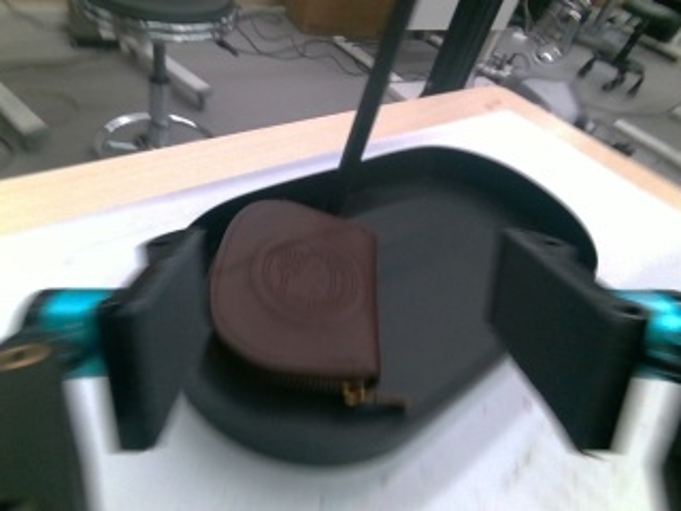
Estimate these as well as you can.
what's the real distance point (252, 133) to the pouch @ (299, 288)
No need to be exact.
Approx. 23 cm
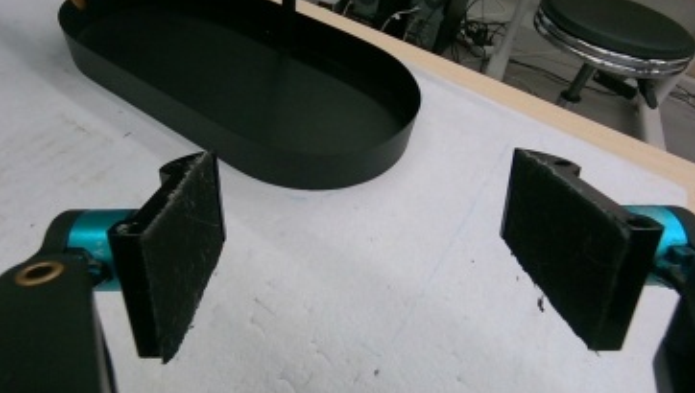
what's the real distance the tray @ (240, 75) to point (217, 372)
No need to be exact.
Approx. 23 cm
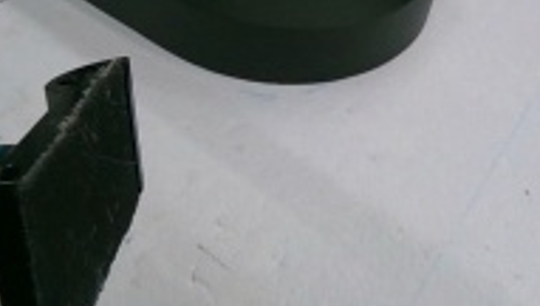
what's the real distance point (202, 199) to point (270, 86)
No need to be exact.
Approx. 6 cm
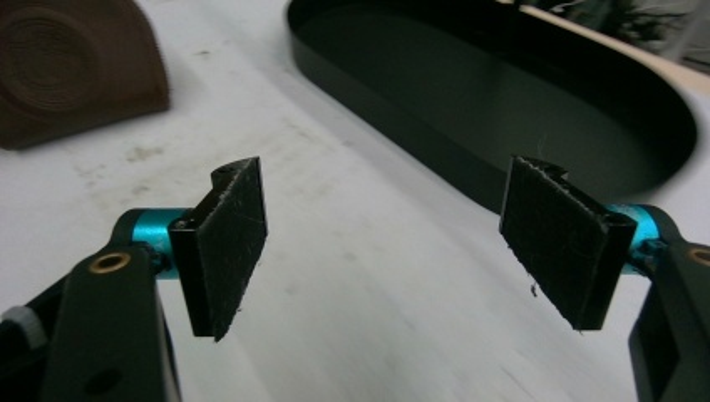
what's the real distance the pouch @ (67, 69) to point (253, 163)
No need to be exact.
Approx. 19 cm
